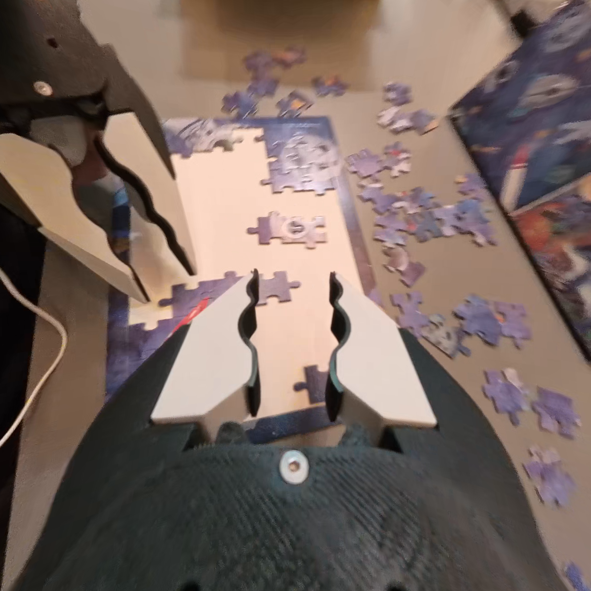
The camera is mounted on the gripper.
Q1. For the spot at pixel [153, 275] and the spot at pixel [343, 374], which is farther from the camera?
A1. the spot at pixel [153, 275]

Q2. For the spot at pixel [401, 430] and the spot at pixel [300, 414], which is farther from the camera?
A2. the spot at pixel [300, 414]

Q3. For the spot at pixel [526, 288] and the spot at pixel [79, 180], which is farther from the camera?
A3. the spot at pixel [526, 288]

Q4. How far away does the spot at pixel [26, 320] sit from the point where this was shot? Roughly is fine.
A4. 0.19m

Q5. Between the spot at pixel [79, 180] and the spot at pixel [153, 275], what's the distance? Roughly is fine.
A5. 0.08m

